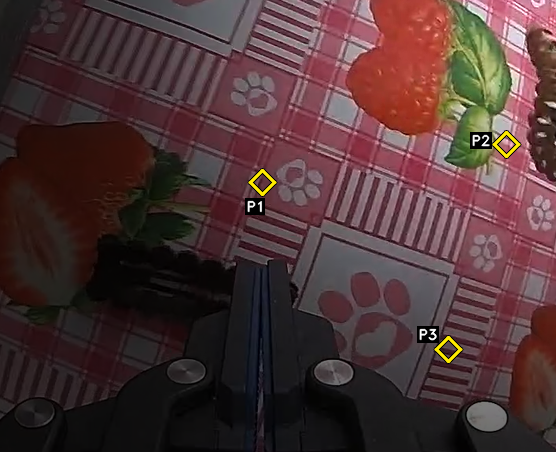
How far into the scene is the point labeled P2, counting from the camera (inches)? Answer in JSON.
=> {"estimate_in": 8.6}
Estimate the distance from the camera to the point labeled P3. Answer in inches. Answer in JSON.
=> {"estimate_in": 8.4}
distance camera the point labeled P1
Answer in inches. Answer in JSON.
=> {"estimate_in": 7.6}
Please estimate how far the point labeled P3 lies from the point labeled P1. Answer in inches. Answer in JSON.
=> {"estimate_in": 4.6}
